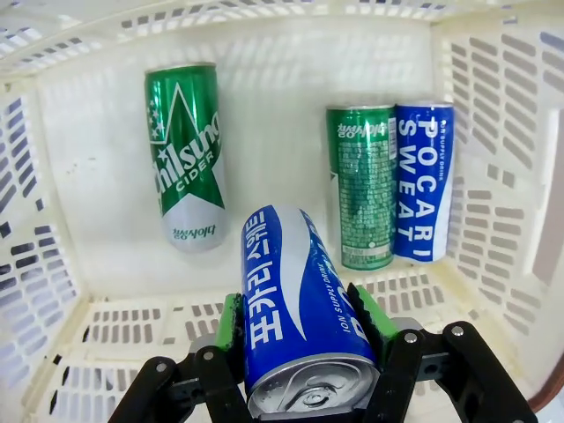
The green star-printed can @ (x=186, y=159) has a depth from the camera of 20 centimeters.
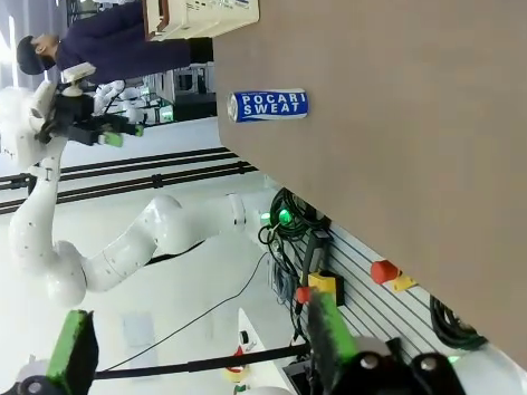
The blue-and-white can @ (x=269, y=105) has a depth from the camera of 65 centimeters.
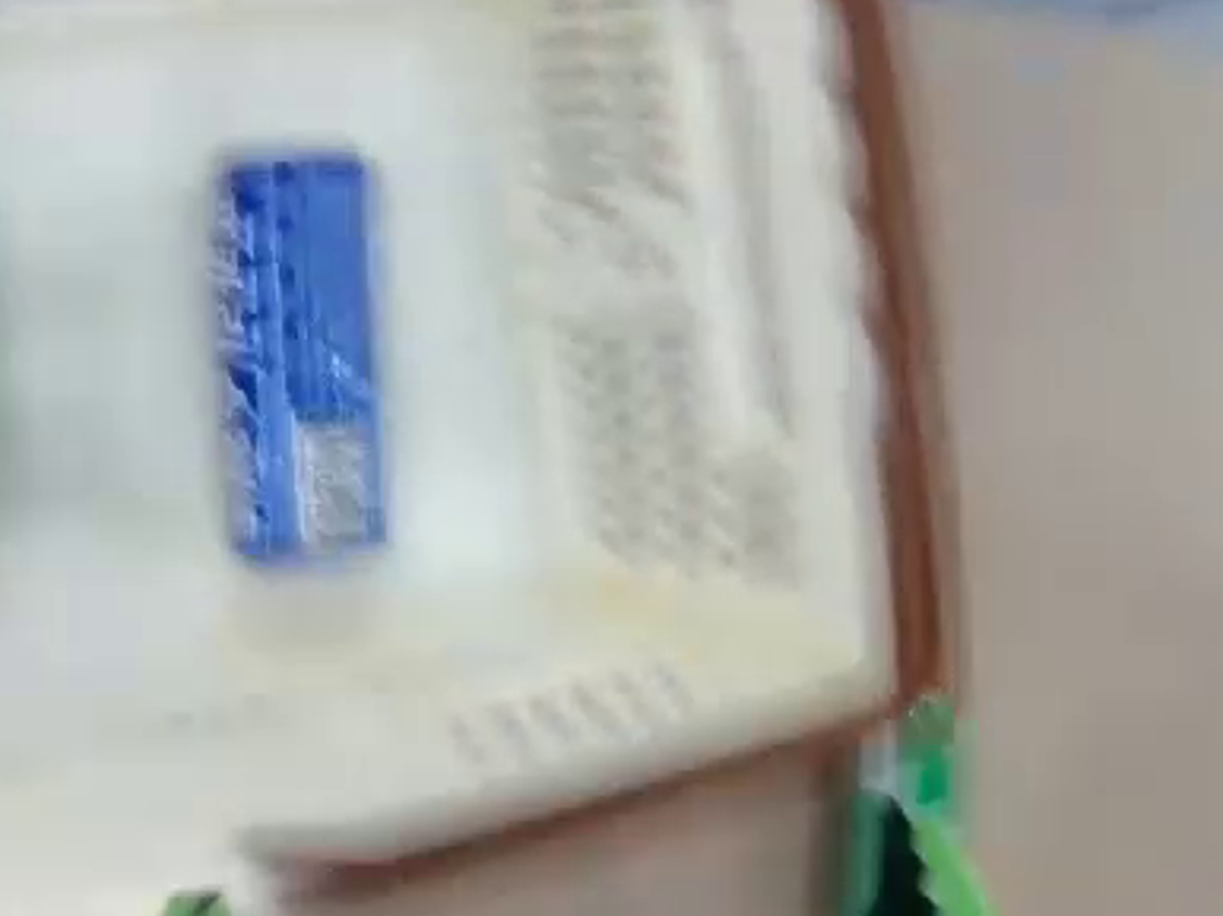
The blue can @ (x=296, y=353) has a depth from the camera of 36 centimeters.
